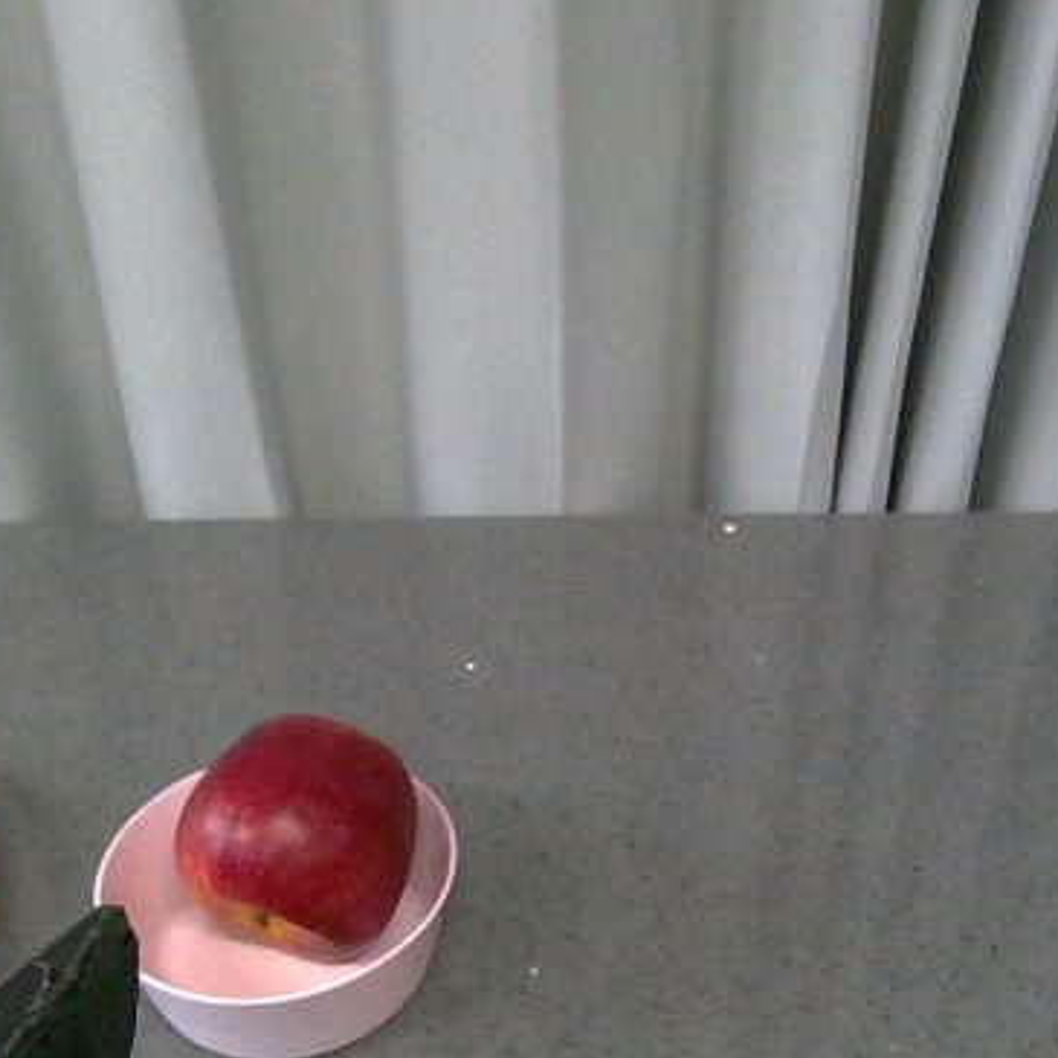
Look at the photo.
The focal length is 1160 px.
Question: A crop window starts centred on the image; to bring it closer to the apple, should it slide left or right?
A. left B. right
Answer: A.

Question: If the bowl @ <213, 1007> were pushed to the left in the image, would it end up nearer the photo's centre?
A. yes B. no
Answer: B.

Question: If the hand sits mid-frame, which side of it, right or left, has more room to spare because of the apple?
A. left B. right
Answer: B.

